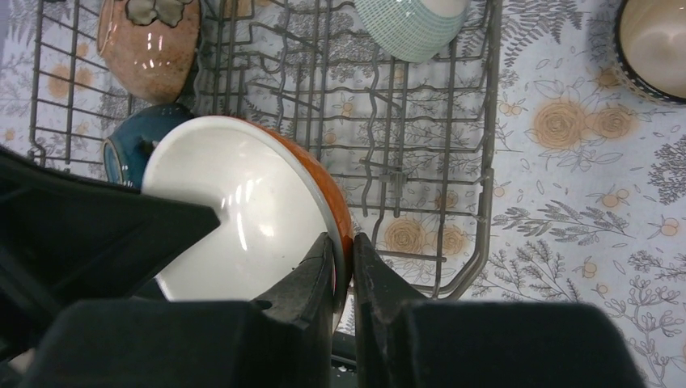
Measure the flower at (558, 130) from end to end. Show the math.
Actual span ≈ 4.0 cm
Opposite edges: (557, 148), (560, 104)
Span in the image = √((560 - 557)² + (148 - 104)²) = 44 px
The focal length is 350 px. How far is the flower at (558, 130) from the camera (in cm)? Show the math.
Depth = focal length × actual span / span in the image = 350 × 4.0 / 44 = 31.8 cm
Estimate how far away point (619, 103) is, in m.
0.296
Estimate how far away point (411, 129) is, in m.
0.342
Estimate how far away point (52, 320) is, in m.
0.136
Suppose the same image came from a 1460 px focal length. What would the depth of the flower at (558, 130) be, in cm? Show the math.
Depth = focal length × actual span / span in the image = 1460 × 4.0 / 44 = 132.7 cm
